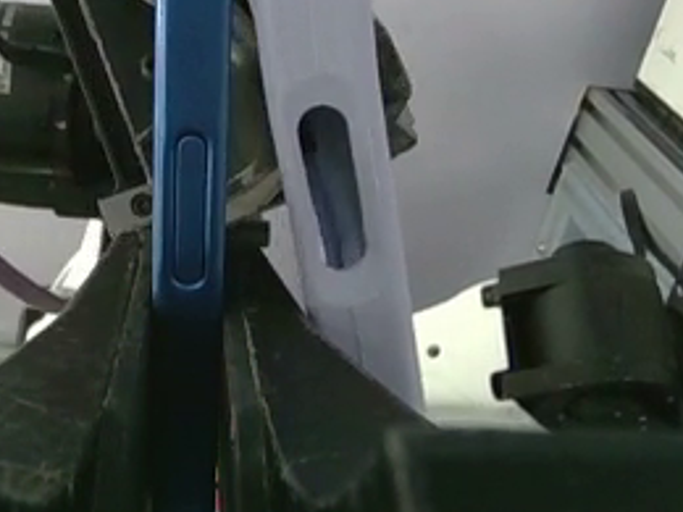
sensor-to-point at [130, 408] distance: 90 millimeters.
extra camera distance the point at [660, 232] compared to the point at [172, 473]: 565 millimeters.
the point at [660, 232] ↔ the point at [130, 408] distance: 627 millimeters.
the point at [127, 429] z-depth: 80 millimeters.
